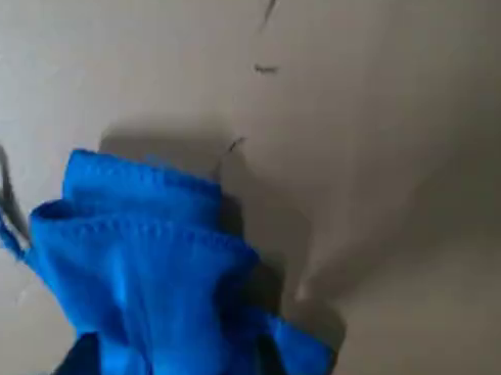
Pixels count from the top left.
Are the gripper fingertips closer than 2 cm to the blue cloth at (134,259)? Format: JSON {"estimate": false}
